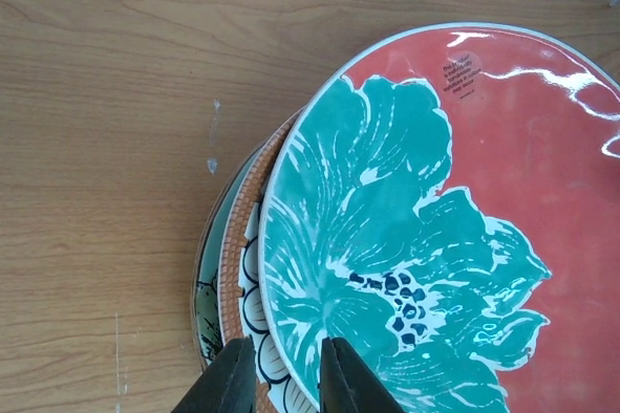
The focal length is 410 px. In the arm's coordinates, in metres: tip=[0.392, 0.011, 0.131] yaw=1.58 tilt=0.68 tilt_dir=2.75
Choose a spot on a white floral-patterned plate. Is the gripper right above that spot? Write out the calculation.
White floral-patterned plate: at (253, 265)
Going straight down, the gripper lands at: (230, 333)
Gap right in the image ≈ 0.009 m
Gap up in the image ≈ 0.027 m
Image right, in the arm's axes = (cos(yaw), sin(yaw)) = (cos(1.58), sin(1.58)) = (-0.009, 1.000)
Image up, in the arm's axes = (-sin(yaw), cos(yaw)) = (-1.000, -0.009)
Move = gap right × image right + gap up × image up = 0.009 × (-0.009, 1.000) + 0.027 × (-1.000, -0.009) = (-0.027, 0.009) m
New position = tip + move = (0.392, 0.011) + (-0.027, 0.009) = (0.365, 0.020) m
Distance to move = √((-0.027)² + 0.009²) = 0.028 m
Lined up (within 0.02 m)? 0.028 ≥ 0.02, so no
